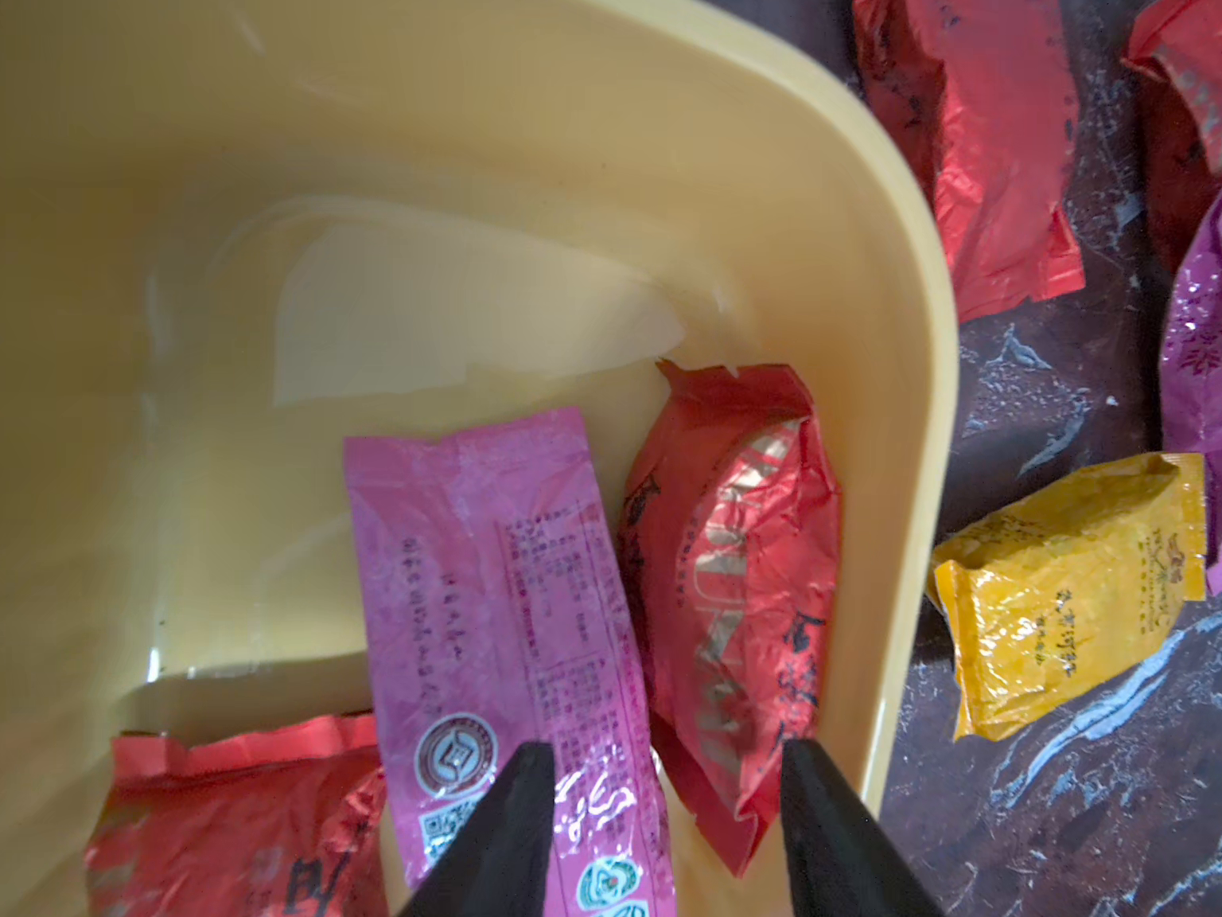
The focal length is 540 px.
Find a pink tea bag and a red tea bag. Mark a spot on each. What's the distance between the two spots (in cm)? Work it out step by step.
Pink tea bag: at (505, 658), depth ≈ 11.3 cm
Red tea bag: at (728, 523), depth ≈ 10.9 cm
Difference across the image ≈ 5.4 cm
Depth difference = 11.3 − 10.9 = 0.4 cm
Distance = √(difference across the image² + depth difference²) = √(5.4² + 0.4²) = 5.4 cm
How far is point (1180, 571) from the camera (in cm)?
17.4
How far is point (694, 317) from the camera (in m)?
0.14
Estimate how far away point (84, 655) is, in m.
0.10
